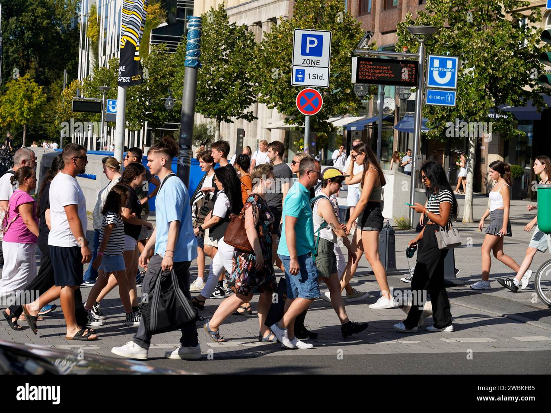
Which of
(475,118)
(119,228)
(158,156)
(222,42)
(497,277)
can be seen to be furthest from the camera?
(222,42)

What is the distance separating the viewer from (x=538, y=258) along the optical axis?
14.2m

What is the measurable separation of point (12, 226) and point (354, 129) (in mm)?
34172

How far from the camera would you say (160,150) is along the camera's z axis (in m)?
6.58

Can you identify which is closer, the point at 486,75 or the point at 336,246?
the point at 336,246

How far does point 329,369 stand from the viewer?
6.38 m

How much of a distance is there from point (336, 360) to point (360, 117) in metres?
36.1

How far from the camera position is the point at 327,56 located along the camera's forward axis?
48.4 feet

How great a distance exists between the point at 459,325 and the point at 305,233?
2.60 metres

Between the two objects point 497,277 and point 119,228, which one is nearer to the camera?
point 119,228

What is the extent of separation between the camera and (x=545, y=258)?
14.5 m

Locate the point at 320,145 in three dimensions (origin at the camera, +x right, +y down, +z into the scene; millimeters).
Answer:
(2312, -3145, 38624)

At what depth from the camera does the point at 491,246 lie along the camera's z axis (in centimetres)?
1097

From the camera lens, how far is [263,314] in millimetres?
7418

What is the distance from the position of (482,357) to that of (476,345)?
0.54 metres

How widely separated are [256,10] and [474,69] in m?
35.4

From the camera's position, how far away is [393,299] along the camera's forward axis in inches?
370

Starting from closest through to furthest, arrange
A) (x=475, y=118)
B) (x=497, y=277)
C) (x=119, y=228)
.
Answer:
(x=119, y=228)
(x=497, y=277)
(x=475, y=118)

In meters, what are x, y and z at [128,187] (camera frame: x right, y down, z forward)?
(-1.58, -0.20, 8.06)

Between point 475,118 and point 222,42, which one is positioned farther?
point 222,42

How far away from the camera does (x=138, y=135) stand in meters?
78.6

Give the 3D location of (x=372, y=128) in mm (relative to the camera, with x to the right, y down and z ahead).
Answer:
(5474, -4392, 42280)

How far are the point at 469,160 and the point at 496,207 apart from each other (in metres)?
10.8
